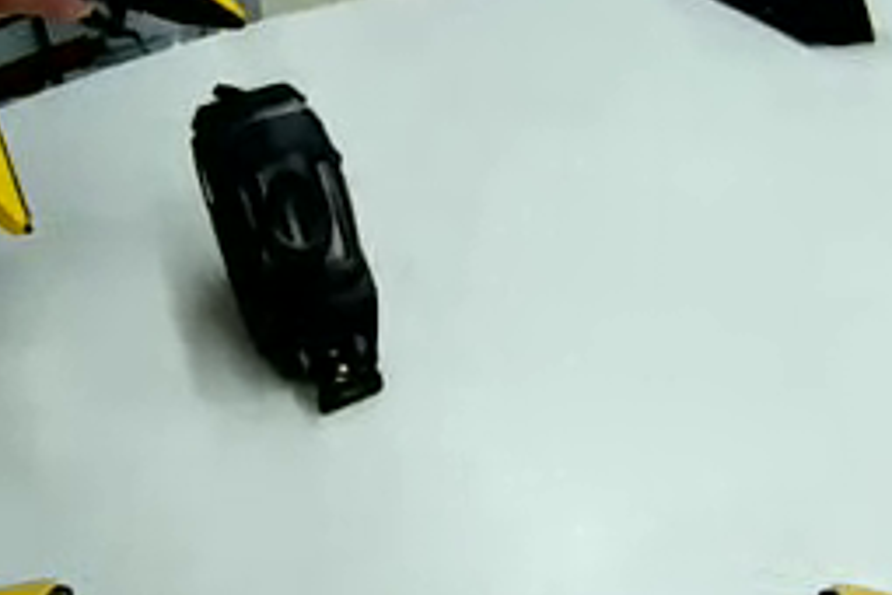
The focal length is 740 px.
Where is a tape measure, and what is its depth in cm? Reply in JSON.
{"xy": [285, 232], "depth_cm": 23.7}
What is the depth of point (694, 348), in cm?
24.9
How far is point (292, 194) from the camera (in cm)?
24.1
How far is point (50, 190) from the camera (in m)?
0.389
